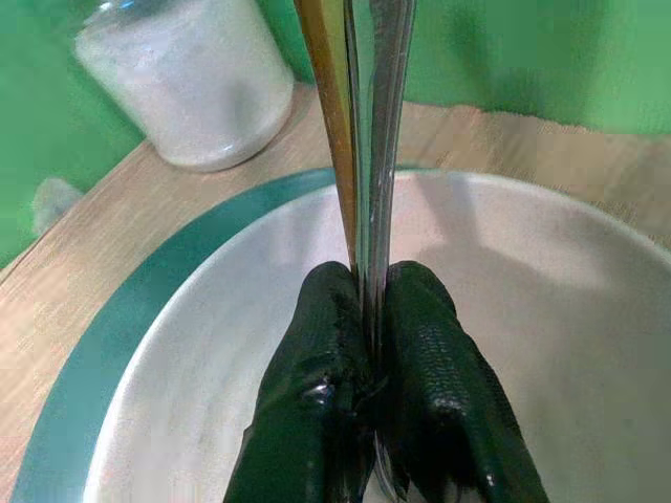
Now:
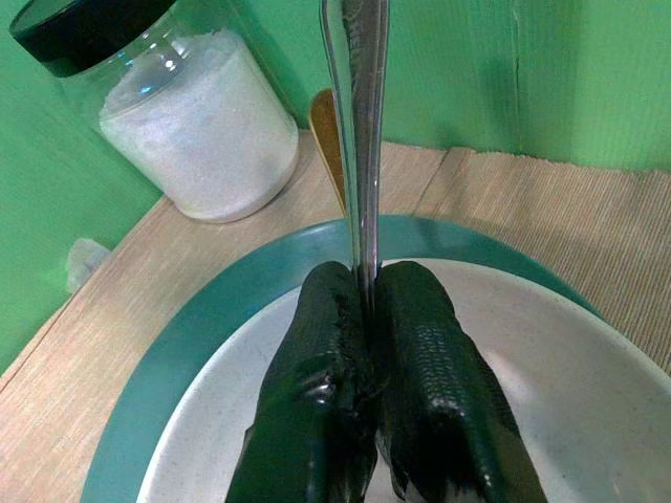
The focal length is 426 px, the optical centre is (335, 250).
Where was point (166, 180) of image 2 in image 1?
[148, 119]
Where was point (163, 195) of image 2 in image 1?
[144, 139]
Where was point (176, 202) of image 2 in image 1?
[158, 146]
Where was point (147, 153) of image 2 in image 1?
[129, 85]
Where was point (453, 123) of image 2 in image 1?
[461, 76]
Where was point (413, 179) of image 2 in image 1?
[413, 136]
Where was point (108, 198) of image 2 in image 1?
[84, 137]
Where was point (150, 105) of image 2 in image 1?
[133, 28]
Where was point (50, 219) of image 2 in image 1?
[17, 153]
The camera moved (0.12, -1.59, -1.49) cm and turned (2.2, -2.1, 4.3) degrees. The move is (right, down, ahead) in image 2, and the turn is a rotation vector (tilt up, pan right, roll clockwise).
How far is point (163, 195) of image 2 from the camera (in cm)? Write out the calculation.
Same point in image 1: (144, 139)
Lens distortion: small
Corrected for the turn = (144, 139) rotated by (-2.2, 2.1, -4.3) degrees = (157, 172)
Shift in y = 172 - 195 = -23 px
Pixels from centre = 172 - 250 = -78 px
Depth = (focal length * move down - pixels from centre * move ahead) / shift = (426 * (-1.59) - (-78) * (-1.49)) / (-23) = (-677.34 - 116.22) / (-23) = -793.56 / (-23) = 34.5 cm
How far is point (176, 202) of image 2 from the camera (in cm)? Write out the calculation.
Same point in image 1: (158, 146)
Lens distortion: small
Corrected for the turn = (158, 146) rotated by (-2.2, 2.1, -4.3) degrees = (171, 177)
Shift in y = 177 - 202 = -25 px
Pixels from centre = 177 - 250 = -73 px
Depth = (focal length * move down - pixels from centre * move ahead) / shift = (426 * (-1.59) - (-73) * (-1.49)) / (-25) = (-677.34 - 108.77) / (-25) = -786.11 / (-25) = 31.4 cm
